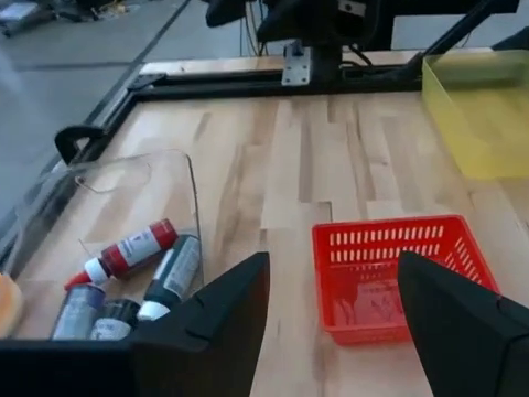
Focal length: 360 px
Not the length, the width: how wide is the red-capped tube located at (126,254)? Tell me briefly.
Probably around 31 millimeters.

